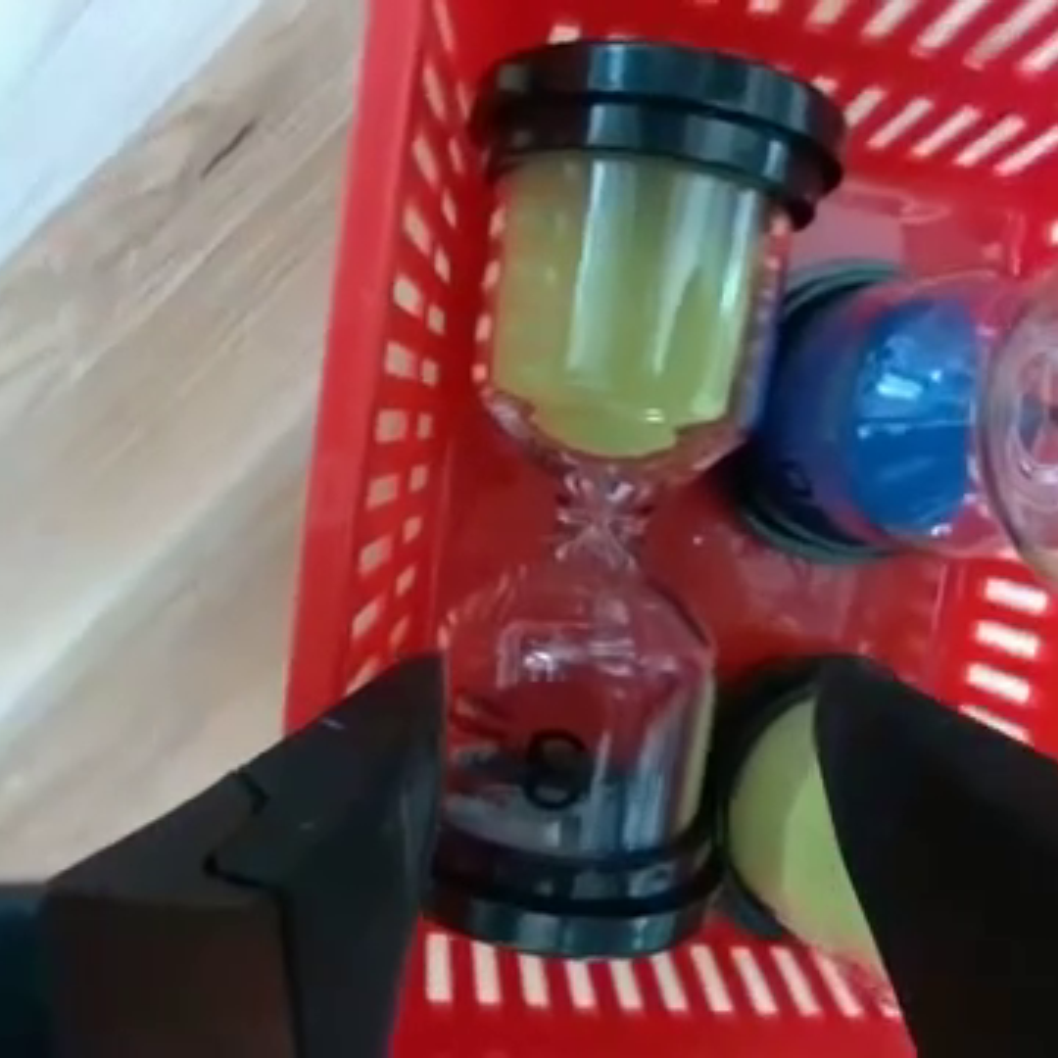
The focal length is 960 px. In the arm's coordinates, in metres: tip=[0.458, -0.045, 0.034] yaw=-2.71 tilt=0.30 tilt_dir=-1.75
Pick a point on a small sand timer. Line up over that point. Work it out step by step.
Small sand timer: pixel (662, 145)
Spot straight below the gripper: (618, 678)
Error right in the image ≈ 0.002 m
Error up in the image ≈ 0.059 m
Image right, in the arm's axes = (cos(yaw), sin(yaw)) = (cos(-2.71), sin(-2.71)) = (-0.908, -0.418)
Image up, in the arm's axes = (-sin(yaw), cos(yaw)) = (0.418, -0.908)
Move = error right × image right + error up × image up = 0.002 × (-0.908, -0.418) + 0.059 × (0.418, -0.908) = (0.023, -0.054) m
Target = tip + move = (0.458, -0.045) + (0.023, -0.054) = (0.481, -0.099) m
Length of the move = √(0.023² + (-0.054)²) = 0.059 m
Lined up to begin with (within 0.02 m)? 0.059 ≥ 0.02, so no
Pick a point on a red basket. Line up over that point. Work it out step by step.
Red basket: pixel (1053, 116)
Spot straight below the gripper: (618, 678)
Error right in the image ≈ 0.067 m
Error up in the image ≈ 0.074 m
Image right, in the arm's axes = (cos(yaw), sin(yaw)) = (cos(-2.71), sin(-2.71)) = (-0.908, -0.418)
Image up, in the arm's axes = (-sin(yaw), cos(yaw)) = (0.418, -0.908)
Move = error right × image right + error up × image up = 0.067 × (-0.908, -0.418) + 0.074 × (0.418, -0.908) = (-0.030, -0.095) m
Target = tip + move = (0.458, -0.045) + (-0.030, -0.095) = (0.428, -0.140) m
Length of the move = √((-0.030)² + (-0.095)²) = 0.100 m
Lined up to begin with (within 0.02 m)? 0.100 ≥ 0.02, so no
